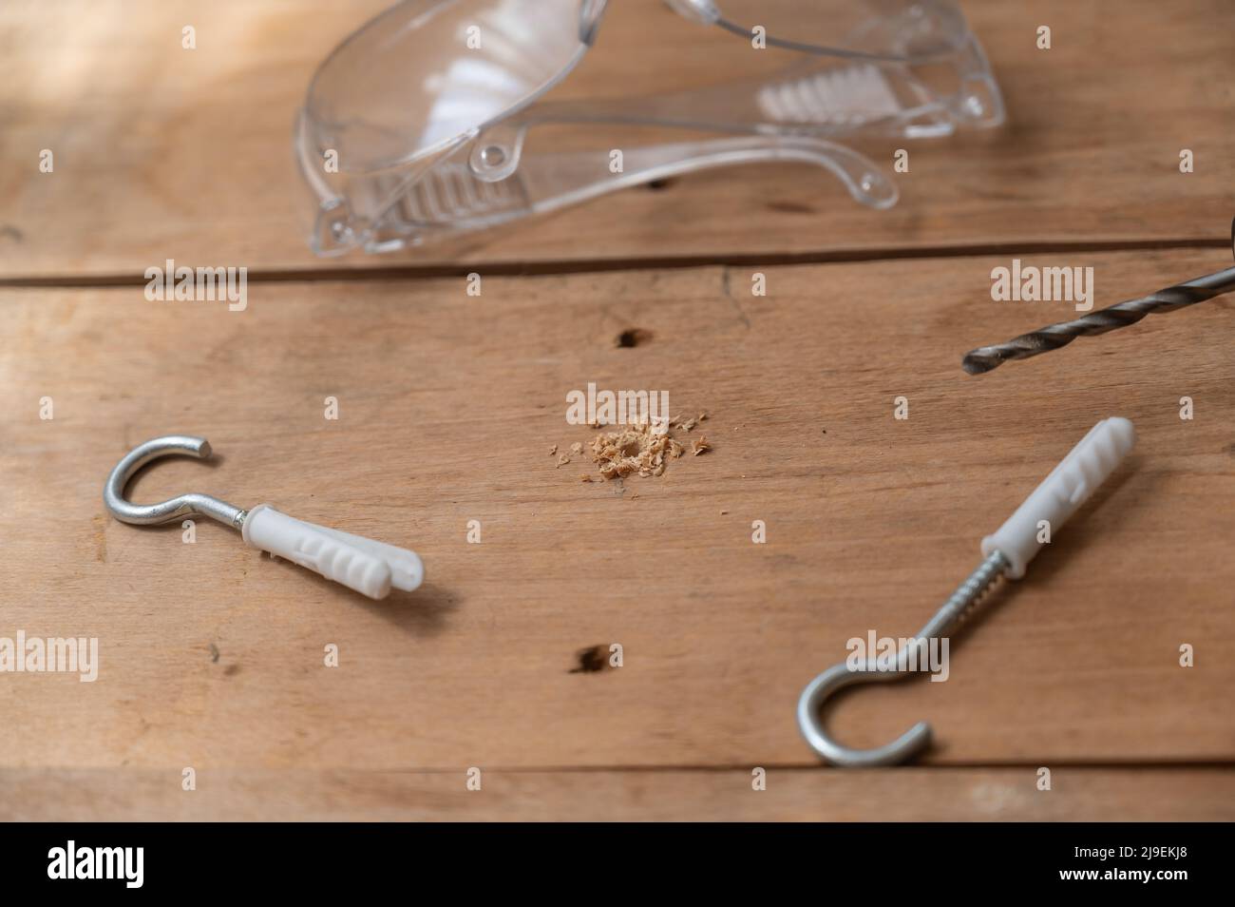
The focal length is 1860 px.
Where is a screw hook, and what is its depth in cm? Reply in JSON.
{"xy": [971, 589], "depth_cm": 35.7}
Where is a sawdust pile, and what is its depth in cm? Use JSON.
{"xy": [637, 449], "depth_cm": 39.8}
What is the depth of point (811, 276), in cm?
43.1
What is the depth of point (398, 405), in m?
0.412
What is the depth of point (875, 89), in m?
0.470
